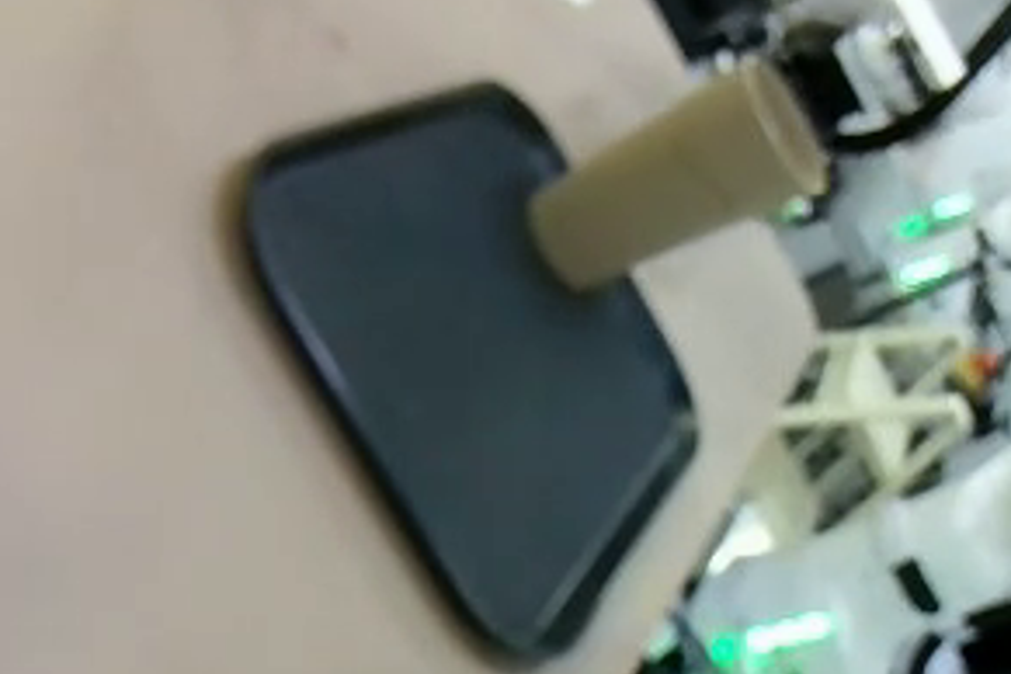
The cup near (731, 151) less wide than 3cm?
no

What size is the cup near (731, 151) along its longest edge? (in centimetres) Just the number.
17.3

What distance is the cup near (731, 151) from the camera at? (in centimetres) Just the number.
66.9

